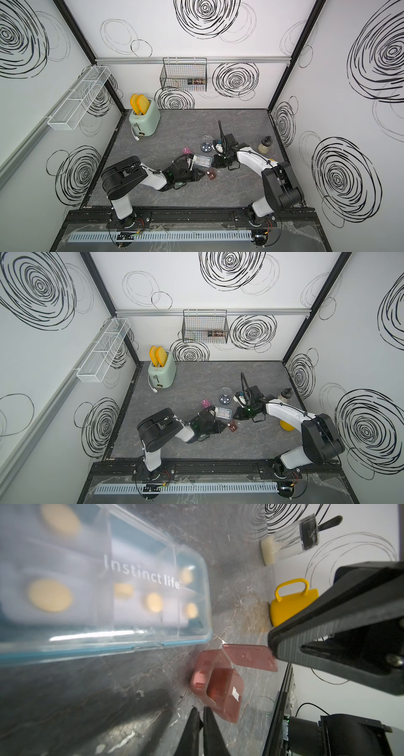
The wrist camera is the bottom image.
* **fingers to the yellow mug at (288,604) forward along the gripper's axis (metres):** 0.26
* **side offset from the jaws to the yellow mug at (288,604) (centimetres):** 20 to the right
